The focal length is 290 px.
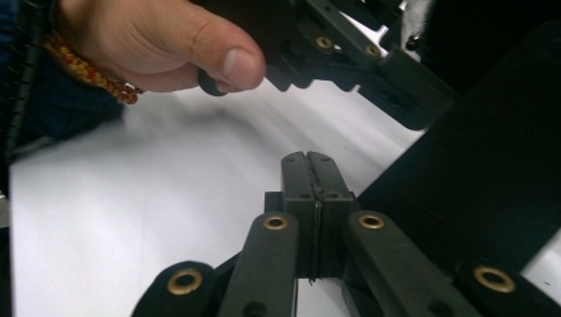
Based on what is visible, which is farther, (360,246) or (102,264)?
(102,264)

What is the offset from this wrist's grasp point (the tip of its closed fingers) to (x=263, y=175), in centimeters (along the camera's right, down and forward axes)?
(-1.9, 0.4, 7.7)

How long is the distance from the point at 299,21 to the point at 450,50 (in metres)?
0.075

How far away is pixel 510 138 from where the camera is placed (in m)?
0.094

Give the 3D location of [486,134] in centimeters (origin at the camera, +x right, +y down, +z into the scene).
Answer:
(7.0, -0.8, 9.6)

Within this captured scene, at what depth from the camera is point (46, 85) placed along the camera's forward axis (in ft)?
0.592

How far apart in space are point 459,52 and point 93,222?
0.214 metres

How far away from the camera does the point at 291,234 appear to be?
6.6cm

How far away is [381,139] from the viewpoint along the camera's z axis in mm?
207

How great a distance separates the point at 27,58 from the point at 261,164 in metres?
0.147

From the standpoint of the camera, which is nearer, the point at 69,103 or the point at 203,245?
the point at 203,245

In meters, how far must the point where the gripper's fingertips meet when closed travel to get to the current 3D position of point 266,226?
0.046

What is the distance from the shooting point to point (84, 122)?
218 mm

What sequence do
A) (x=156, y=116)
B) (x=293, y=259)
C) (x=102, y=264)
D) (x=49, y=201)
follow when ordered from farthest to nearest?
1. (x=156, y=116)
2. (x=49, y=201)
3. (x=102, y=264)
4. (x=293, y=259)

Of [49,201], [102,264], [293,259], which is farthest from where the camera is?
[49,201]

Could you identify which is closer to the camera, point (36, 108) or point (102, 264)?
point (102, 264)

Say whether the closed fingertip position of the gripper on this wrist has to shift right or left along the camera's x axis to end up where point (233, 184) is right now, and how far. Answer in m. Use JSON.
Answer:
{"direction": "left", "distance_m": 0.039}

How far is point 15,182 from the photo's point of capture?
0.629 feet

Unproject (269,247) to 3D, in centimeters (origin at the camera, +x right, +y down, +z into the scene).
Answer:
(-0.2, 1.9, 6.1)

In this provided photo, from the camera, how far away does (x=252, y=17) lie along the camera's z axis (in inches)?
4.27

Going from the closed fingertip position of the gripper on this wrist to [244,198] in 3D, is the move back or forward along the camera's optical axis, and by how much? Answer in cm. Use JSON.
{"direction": "forward", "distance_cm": 6.5}

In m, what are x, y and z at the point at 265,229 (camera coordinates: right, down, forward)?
(-0.003, 0.017, 0.068)

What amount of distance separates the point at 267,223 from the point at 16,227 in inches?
7.24

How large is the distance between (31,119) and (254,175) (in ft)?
0.516

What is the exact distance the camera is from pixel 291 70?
0.111 metres

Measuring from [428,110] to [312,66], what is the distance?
0.185 feet

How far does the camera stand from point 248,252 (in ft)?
0.196
